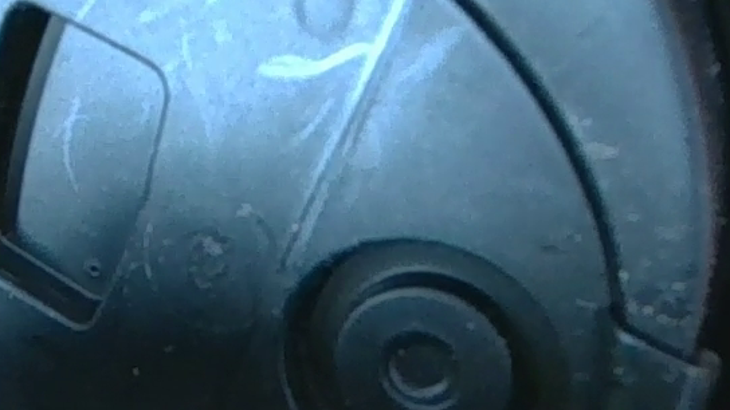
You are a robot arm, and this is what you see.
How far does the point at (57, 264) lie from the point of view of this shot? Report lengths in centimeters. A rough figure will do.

7 centimeters

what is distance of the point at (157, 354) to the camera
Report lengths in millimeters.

64 millimeters

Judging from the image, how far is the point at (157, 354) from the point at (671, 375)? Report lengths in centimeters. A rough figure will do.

4 centimeters

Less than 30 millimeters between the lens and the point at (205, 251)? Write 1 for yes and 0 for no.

0

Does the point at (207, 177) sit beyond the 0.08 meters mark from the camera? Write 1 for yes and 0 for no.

0

